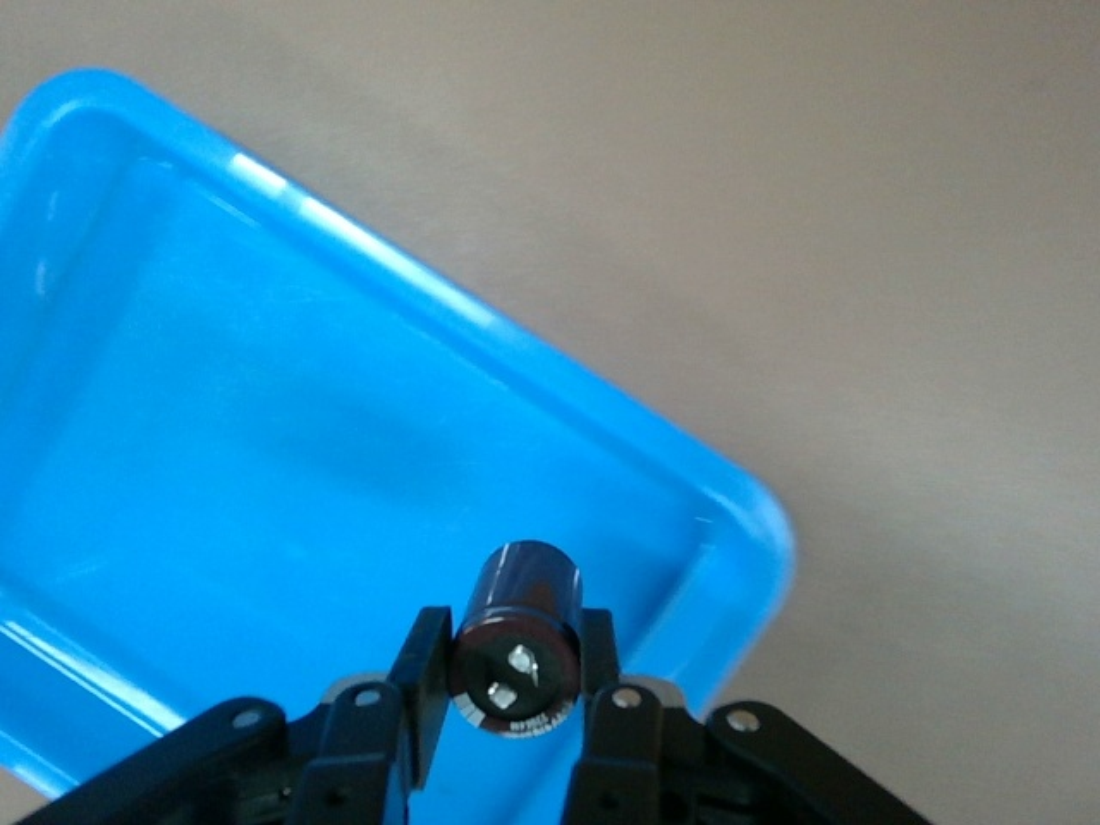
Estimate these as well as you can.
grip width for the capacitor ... 0.027 metres
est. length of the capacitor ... 0.048 metres
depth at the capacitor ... 0.146 metres
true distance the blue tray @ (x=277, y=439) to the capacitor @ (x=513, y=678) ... 0.176 metres
